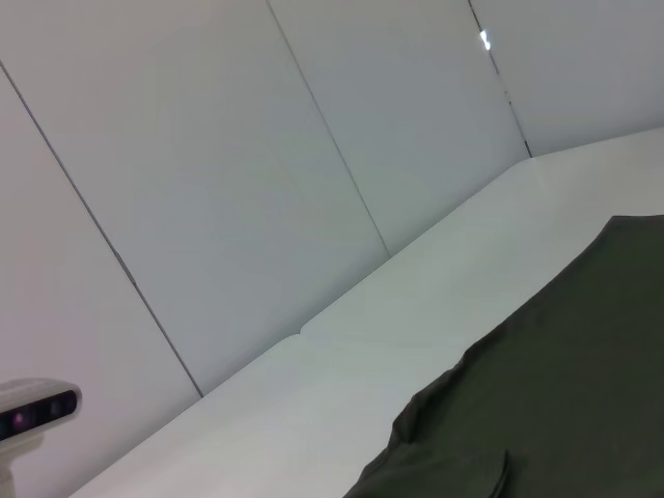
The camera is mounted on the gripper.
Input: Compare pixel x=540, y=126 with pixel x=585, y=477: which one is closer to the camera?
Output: pixel x=585, y=477
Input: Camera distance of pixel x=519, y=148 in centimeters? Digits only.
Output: 122.0
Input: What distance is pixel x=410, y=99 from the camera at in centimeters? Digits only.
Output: 109.2
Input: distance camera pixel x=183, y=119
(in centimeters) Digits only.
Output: 87.5
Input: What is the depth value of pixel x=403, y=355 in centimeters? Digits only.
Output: 67.3
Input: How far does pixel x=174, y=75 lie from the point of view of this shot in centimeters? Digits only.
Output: 86.9
